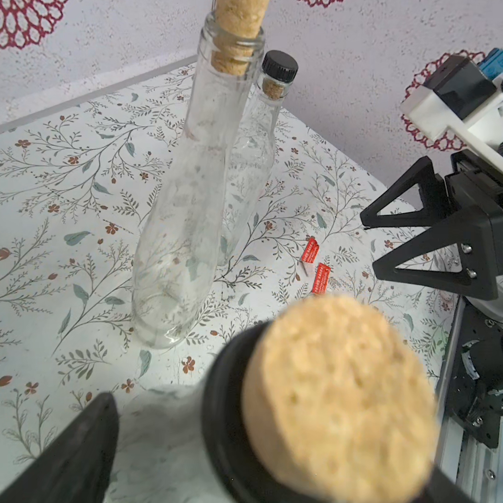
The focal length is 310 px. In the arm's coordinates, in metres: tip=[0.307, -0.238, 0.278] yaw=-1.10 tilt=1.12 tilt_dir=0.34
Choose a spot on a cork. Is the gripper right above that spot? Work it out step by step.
Cork: at (338, 397)
Where the gripper would land: (167, 453)
Offset right in the image ≈ 0.005 m
Offset up in the image ≈ -0.006 m (measured parallel to the ground, though from here the point appears above the landing spot)
Image right, in the arm's axes = (cos(yaw), sin(yaw)) = (cos(-1.10), sin(-1.10)) = (0.454, -0.891)
Image up, in the arm's axes = (-sin(yaw), cos(yaw)) = (0.891, 0.454)
Move = offset right × image right + offset up × image up = 0.005 × (0.454, -0.891) + (-0.006) × (0.891, 0.454) = (-0.003, -0.007) m
Target = tip + move = (0.307, -0.238) + (-0.003, -0.007) = (0.304, -0.245) m
Length of the move = √((-0.003)² + (-0.007)²) = 0.008 m
Lined up (within 0.02 m)? 0.008 < 0.02, so yes
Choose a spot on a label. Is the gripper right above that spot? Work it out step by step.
Label: at (323, 270)
Where the gripper would land: (167, 453)
Offset right in the image ≈ 0.211 m
Offset up in the image ≈ 0.221 m
Image right, in the arm's axes = (cos(yaw), sin(yaw)) = (cos(-1.10), sin(-1.10)) = (0.454, -0.891)
Image up, in the arm's axes = (-sin(yaw), cos(yaw)) = (0.891, 0.454)
Move = offset right × image right + offset up × image up = 0.211 × (0.454, -0.891) + 0.221 × (0.891, 0.454) = (0.293, -0.088) m
Target = tip + move = (0.307, -0.238) + (0.293, -0.088) = (0.600, -0.326) m
Length of the move = √(0.293² + (-0.088)²) = 0.306 m
Lined up (within 0.02 m)? 0.306 ≥ 0.02, so no
